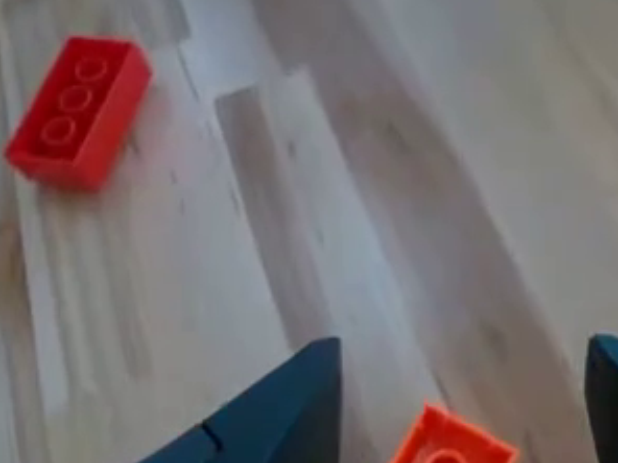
Operator: Guess the length of the red block seen at (63, 151). (Unit: cm) Leave out the unit.
Robot: 6.6
Operator: Is the red block seen at (63, 151)'s width under 2 centimeters? Yes or no?
Robot: no
Operator: the depth at the red block seen at (63, 151)? (Unit: cm) Leave out the unit.
Robot: 26.1
